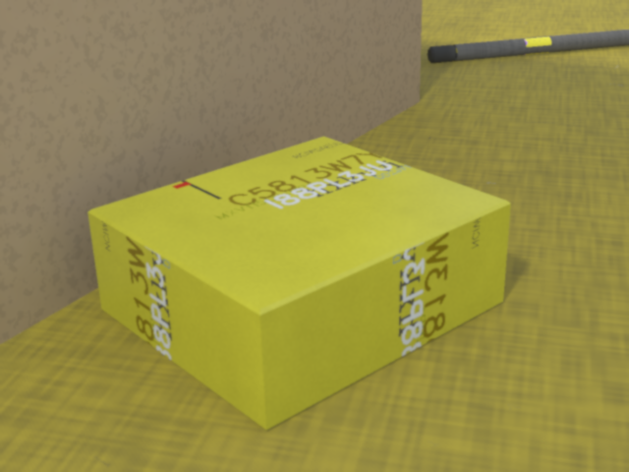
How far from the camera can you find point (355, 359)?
0.208m

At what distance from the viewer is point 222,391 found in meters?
0.205

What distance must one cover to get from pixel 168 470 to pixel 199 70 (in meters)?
0.133

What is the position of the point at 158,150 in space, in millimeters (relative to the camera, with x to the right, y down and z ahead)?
(-46, -25, 266)

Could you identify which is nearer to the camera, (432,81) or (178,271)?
(178,271)

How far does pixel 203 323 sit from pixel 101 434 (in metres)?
0.033

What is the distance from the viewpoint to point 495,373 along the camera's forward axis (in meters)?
0.214

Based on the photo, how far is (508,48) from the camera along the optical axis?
0.473 meters

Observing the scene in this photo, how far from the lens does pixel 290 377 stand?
0.195 metres

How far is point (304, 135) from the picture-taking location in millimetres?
333

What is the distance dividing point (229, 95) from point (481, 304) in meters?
0.109

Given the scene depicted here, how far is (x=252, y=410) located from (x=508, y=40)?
0.332 m

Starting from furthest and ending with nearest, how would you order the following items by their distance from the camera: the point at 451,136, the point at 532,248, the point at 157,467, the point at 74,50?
the point at 451,136 → the point at 532,248 → the point at 74,50 → the point at 157,467

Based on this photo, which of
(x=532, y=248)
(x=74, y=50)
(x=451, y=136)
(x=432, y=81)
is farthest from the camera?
(x=432, y=81)

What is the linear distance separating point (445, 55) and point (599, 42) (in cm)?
8.8

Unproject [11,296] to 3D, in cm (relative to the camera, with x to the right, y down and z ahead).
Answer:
(-7.8, 1.5, 23.0)

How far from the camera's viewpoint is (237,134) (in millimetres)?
298

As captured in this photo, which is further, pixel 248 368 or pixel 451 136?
pixel 451 136

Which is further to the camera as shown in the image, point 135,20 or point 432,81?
point 432,81

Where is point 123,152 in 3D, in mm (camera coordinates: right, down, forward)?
(-54, -23, 254)

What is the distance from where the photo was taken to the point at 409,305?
0.216 m

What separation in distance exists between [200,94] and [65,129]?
5.5 cm

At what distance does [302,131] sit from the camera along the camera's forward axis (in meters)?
0.331
